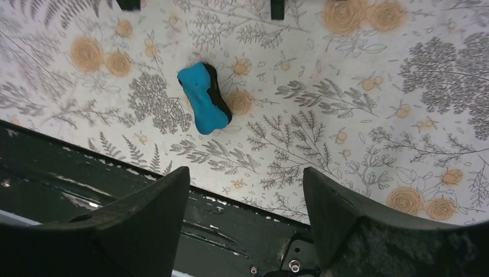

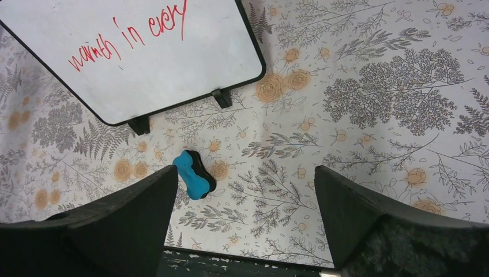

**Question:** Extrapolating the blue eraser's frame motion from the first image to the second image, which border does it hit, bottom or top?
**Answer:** Bottom.

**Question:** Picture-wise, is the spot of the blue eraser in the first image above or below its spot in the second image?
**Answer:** Above.

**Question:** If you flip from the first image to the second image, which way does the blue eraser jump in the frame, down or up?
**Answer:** Down.

